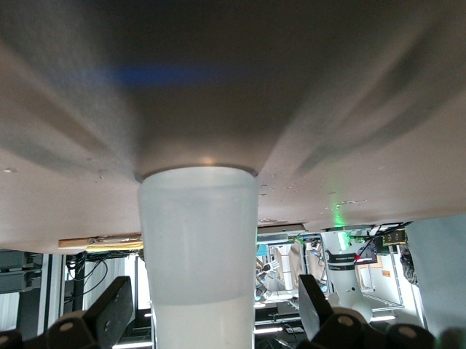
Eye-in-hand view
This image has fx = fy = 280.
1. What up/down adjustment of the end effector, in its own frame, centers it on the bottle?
up 1.2 inches
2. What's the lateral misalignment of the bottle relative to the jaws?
left 0.3 inches
